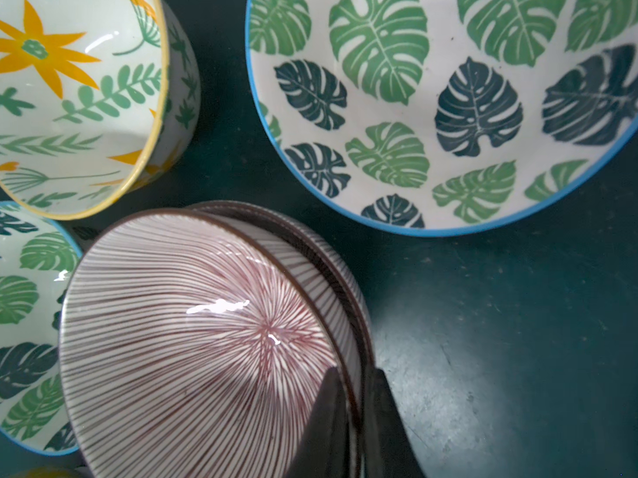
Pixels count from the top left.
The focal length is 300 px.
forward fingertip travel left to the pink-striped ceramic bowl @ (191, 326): 3.3 cm.
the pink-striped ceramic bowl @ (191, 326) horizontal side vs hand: Left.
